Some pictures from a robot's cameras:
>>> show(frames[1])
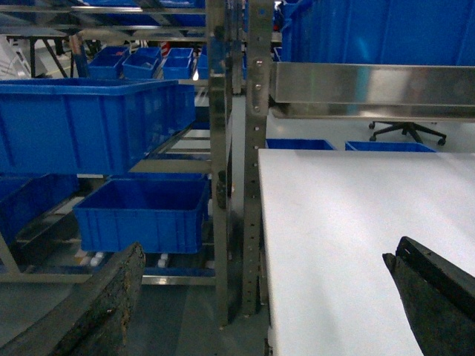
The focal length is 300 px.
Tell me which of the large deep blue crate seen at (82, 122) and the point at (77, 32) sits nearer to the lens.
the large deep blue crate seen at (82, 122)
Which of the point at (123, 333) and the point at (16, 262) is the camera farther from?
the point at (16, 262)
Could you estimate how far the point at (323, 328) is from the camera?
approximately 11.3 in
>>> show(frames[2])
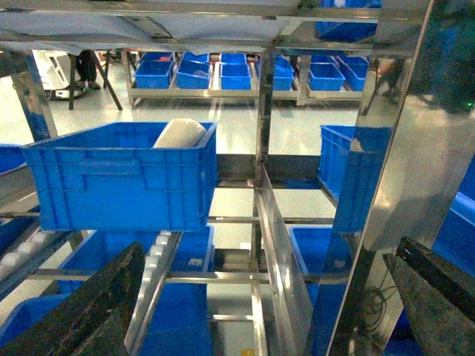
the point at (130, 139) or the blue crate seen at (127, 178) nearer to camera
the blue crate seen at (127, 178)
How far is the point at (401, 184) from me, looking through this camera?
approximately 5.6 in
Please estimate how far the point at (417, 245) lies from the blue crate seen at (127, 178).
approximately 20.1 in
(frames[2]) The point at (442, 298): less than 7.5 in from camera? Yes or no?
yes
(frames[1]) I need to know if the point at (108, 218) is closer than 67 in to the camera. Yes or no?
yes
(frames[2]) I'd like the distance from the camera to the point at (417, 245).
approximately 3.6 in
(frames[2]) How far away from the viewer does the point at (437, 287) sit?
approximately 3.2 in
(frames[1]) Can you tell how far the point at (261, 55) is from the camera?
approximately 25.4 in
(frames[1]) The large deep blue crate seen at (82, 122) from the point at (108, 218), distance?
approximately 20.7 in
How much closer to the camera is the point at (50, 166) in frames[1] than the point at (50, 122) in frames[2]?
10.3 in
